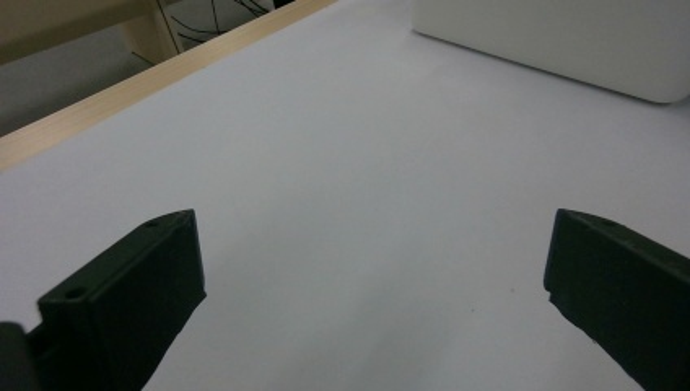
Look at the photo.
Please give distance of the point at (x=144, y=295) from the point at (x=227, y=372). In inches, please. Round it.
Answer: 5
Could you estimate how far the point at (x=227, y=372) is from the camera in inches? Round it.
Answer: 7
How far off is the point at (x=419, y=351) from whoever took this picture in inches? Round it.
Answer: 7
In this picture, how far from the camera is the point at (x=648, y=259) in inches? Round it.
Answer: 3
